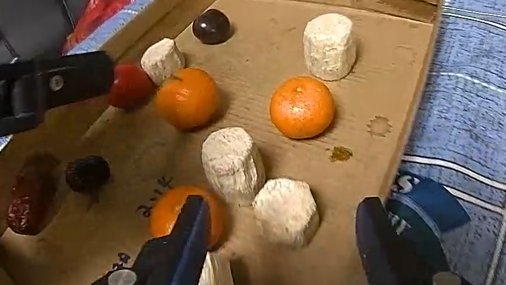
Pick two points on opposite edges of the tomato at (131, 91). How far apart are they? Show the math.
Physical size ≈ 3.1 cm
Edge pixels: (127, 111), (137, 65)
Size in pixels = √((137 - 127)² + (111 - 65)²) = 47 px
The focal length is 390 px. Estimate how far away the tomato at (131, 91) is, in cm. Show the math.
Distance = focal length × physical size / size in pixels = 390 × 3.1 / 47 = 25.7 cm
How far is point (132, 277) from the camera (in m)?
0.074
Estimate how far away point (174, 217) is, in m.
0.155
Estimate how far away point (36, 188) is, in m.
0.188
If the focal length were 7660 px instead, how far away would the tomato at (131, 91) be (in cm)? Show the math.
Distance = focal length × physical size / size in pixels = 7660 × 3.1 / 47 = 505.2 cm
